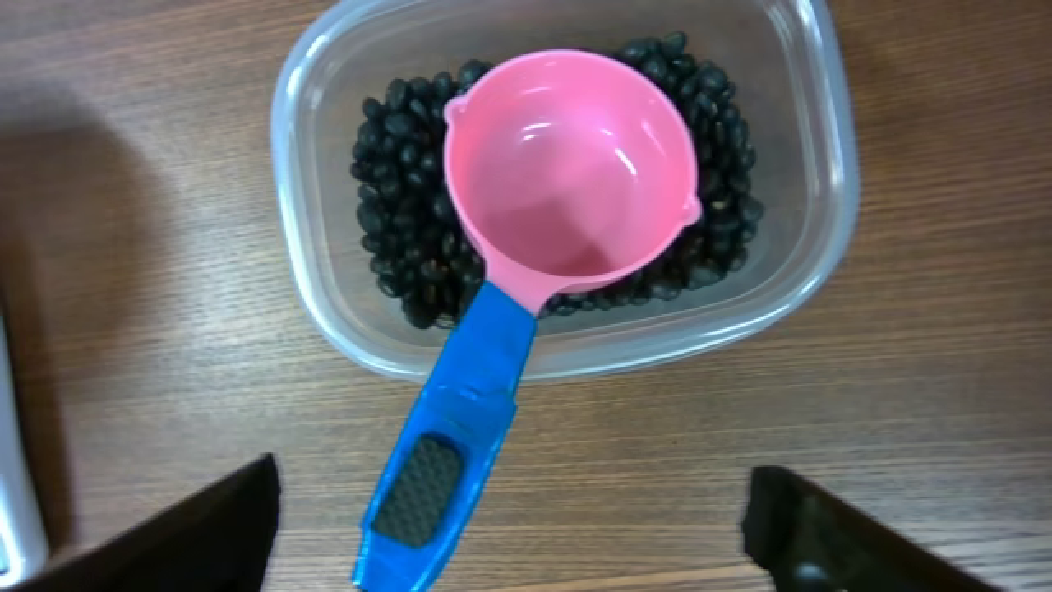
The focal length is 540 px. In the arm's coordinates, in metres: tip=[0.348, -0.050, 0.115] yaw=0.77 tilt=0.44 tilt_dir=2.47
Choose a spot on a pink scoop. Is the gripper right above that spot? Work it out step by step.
Pink scoop: at (571, 170)
Spot straight below the gripper: (540, 381)
Gap right in the picture ~ 0.010 m
Gap up in the picture ~ 0.077 m
Picture right, in the arm's axes = (cos(yaw), sin(yaw)) = (cos(0.77), sin(0.77)) = (0.718, 0.696)
Picture up, in the arm's axes = (-sin(yaw), cos(yaw)) = (-0.696, 0.718)
Move = gap right * picture right + gap up * picture up = 0.010 * (0.718, 0.696) + 0.077 * (-0.696, 0.718) = (-0.046, 0.062) m
New position = tip + move = (0.348, -0.050) + (-0.046, 0.062) = (0.302, 0.012) m
Distance to move = sqrt((-0.046)**2 + 0.062**2) = 0.077 m
Lined up (within 0.02 m)? 0.077 >= 0.02, so no
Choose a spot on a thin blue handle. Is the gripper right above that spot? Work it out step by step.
Thin blue handle: at (462, 413)
Spot straight below the gripper: (540, 381)
Gap right in the picture ~ -0.018 m
Gap up in the picture ~ 0.005 m (measured in the arm's xy plane; from this camera angle, the point appears below the landing spot)
Picture right, in the arm's axes = (cos(yaw), sin(yaw)) = (cos(0.77), sin(0.77)) = (0.718, 0.696)
Picture up, in the arm's axes = (-sin(yaw), cos(yaw)) = (-0.696, 0.718)
Move = gap right * picture right + gap up * picture up = -0.018 * (0.718, 0.696) + 0.005 * (-0.696, 0.718) = (-0.016, -0.009) m
New position = tip + move = (0.348, -0.050) + (-0.016, -0.009) = (0.332, -0.059) m
Distance to move = sqrt((-0.016)**2 + (-0.009)**2) = 0.018 m
Lined up (within 0.02 m)? 0.018 < 0.02, so yes
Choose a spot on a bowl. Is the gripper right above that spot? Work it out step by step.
Bowl: at (378, 40)
Spot straight below the gripper: (540, 381)
Gap right in the picture ~ -0.048 m
Gap up in the picture ~ 0.112 m
Picture right, in the arm's axes = (cos(yaw), sin(yaw)) = (cos(0.77), sin(0.77)) = (0.718, 0.696)
Picture up, in the arm's axes = (-sin(yaw), cos(yaw)) = (-0.696, 0.718)
Move = gap right * picture right + gap up * picture up = -0.048 * (0.718, 0.696) + 0.112 * (-0.696, 0.718) = (-0.112, 0.047) m
New position = tip + move = (0.348, -0.050) + (-0.112, 0.047) = (0.236, -0.003) m
Distance to move = sqrt((-0.112)**2 + 0.047**2) = 0.121 m
Lined up (within 0.02 m)? 0.121 >= 0.02, so no
